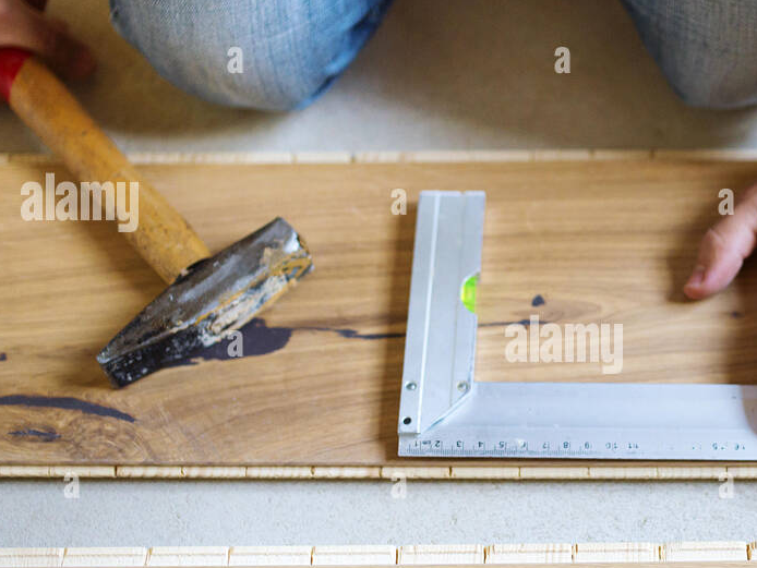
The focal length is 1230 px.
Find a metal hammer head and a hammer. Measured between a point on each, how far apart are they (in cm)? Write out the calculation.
Metal hammer head: at (207, 303), depth ≈ 63.9 cm
Hammer: at (156, 234), depth ≈ 65.2 cm
Offset across the image ≈ 4.8 cm
Depth offset = 65.2 − 63.9 = 1.3 cm
Total distance = √(offset across the image² + depth offset²) = √(4.8² + 1.3²) = 5.0 cm
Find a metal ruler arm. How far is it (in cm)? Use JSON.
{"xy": [576, 407], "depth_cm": 63.4}
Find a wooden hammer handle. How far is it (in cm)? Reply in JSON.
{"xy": [91, 156], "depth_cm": 67.7}
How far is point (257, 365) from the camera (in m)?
0.652
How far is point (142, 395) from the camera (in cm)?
64.7
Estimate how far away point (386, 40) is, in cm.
81.7
